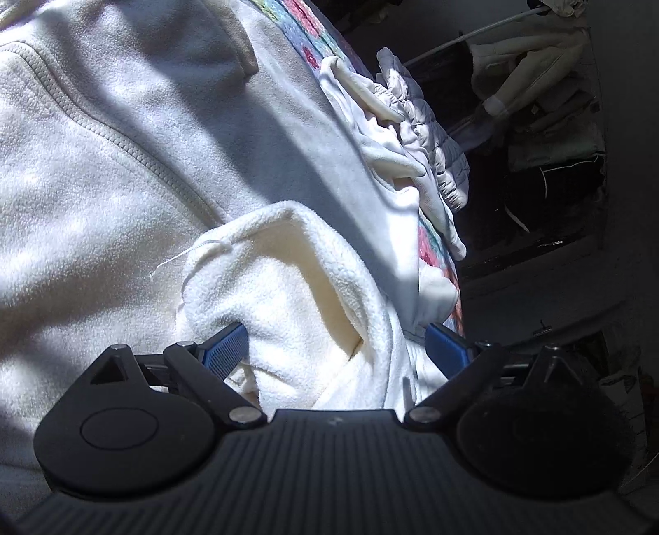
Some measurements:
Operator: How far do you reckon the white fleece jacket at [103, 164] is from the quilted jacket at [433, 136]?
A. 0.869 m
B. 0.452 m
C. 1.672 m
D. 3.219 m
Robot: A. 0.869 m
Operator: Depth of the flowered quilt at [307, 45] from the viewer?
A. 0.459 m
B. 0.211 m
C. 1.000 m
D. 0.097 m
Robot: A. 0.459 m
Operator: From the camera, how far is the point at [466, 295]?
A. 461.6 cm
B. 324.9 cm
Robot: B. 324.9 cm
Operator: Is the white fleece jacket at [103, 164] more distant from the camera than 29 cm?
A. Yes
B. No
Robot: B. No
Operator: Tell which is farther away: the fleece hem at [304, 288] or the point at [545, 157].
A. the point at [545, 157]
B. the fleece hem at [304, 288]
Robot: A. the point at [545, 157]
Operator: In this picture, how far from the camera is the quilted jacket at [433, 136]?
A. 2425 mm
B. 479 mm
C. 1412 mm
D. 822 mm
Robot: D. 822 mm
